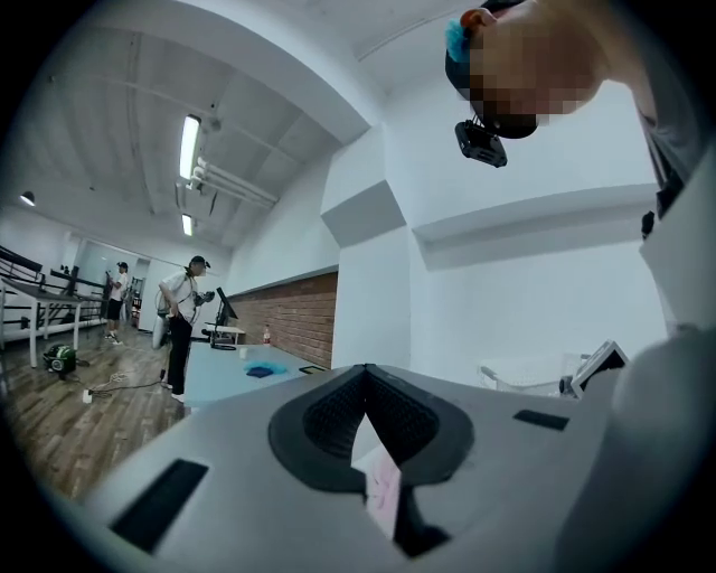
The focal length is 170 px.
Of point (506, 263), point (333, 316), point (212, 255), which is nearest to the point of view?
point (506, 263)

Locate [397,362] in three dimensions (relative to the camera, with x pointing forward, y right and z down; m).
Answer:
(0.552, 0.129, 0.276)

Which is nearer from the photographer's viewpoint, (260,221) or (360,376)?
(360,376)

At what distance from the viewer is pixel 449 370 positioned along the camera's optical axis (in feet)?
1.940

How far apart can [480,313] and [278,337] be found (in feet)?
5.553

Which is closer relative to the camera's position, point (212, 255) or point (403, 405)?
point (403, 405)

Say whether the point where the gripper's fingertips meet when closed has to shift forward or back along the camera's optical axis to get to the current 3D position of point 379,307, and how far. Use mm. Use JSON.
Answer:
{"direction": "forward", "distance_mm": 548}

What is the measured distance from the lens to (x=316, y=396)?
0.069 metres

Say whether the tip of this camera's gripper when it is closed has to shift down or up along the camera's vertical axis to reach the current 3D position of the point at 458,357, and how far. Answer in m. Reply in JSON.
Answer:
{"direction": "down", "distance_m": 0.242}

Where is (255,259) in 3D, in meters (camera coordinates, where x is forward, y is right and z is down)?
(2.295, -1.585, -0.368)

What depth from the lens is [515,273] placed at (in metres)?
0.509

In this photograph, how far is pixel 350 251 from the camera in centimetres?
85.1

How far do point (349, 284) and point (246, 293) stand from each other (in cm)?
274.0

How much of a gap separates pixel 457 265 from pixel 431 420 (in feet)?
2.423

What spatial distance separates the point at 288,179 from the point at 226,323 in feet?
12.266

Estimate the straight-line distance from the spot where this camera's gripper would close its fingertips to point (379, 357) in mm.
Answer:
548

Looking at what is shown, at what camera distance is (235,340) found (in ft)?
7.396

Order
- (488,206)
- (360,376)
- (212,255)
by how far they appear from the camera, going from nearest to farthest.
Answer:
(360,376)
(488,206)
(212,255)

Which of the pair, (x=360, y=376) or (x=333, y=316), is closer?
(x=360, y=376)

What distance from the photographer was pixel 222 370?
2.233ft

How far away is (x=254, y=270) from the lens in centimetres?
219.4

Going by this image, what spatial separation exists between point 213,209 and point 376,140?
382.8 centimetres

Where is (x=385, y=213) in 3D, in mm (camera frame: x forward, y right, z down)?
(669, 102, -293)

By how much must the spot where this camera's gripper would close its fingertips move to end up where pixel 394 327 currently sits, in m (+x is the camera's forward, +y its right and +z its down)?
(0.484, 0.113, 0.106)

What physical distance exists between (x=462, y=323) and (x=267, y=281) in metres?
1.802

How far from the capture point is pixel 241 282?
2.683m

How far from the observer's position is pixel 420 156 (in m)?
0.714
